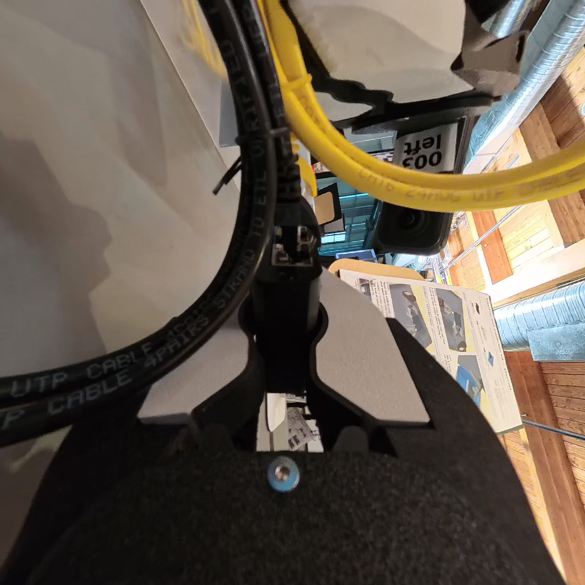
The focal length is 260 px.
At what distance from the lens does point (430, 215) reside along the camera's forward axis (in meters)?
0.174

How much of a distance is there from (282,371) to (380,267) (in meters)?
0.445

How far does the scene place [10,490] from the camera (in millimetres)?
83

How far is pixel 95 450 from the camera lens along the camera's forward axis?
0.180ft

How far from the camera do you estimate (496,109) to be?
2938mm

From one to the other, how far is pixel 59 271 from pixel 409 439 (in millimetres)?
136

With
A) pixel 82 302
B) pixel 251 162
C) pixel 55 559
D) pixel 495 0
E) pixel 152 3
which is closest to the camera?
pixel 55 559

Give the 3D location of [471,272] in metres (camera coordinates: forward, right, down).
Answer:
(4.777, 3.161, -0.357)

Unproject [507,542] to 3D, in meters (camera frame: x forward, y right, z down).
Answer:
(0.046, 0.036, 0.042)

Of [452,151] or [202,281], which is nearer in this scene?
[452,151]

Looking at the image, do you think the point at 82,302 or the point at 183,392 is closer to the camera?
the point at 183,392

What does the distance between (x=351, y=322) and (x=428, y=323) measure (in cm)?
47.6

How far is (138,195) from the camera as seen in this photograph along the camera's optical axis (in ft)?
0.515

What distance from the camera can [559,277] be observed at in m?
2.461

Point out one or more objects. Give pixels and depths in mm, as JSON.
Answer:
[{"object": "switch", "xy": [284, 344], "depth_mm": 88}]

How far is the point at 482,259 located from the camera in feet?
13.076

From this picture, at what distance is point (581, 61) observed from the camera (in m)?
2.658

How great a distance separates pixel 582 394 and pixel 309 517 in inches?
175.11
